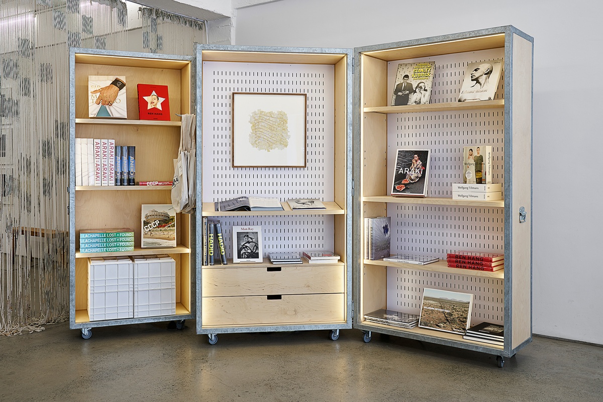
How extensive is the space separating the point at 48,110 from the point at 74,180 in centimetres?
79

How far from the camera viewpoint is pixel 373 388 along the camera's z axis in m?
2.95

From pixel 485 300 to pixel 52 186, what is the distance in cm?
324

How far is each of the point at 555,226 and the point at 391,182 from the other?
1.18 meters

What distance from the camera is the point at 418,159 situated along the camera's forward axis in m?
3.65

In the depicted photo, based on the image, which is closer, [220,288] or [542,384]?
[542,384]

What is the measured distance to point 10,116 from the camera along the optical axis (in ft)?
12.8

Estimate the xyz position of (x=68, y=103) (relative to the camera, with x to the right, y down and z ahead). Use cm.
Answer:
(-179, -75, 421)

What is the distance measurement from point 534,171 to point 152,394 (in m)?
2.92

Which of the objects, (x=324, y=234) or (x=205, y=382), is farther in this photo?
(x=324, y=234)

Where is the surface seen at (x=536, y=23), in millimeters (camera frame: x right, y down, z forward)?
(1645, -1239, 3818)

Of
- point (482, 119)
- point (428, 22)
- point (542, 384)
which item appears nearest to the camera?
point (542, 384)

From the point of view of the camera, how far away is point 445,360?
133 inches

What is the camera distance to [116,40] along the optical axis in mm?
4617

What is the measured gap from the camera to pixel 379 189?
3.83 metres

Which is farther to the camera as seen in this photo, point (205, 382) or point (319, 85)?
point (319, 85)

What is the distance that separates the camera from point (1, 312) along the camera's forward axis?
3893 millimetres

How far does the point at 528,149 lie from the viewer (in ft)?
11.0

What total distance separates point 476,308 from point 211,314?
69.4 inches

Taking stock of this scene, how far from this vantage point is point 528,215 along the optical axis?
3.38 m

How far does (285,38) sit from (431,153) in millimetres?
2100

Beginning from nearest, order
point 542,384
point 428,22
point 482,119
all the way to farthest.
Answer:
point 542,384 < point 482,119 < point 428,22

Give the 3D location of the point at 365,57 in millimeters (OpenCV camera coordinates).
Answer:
(429, -959, 3658)
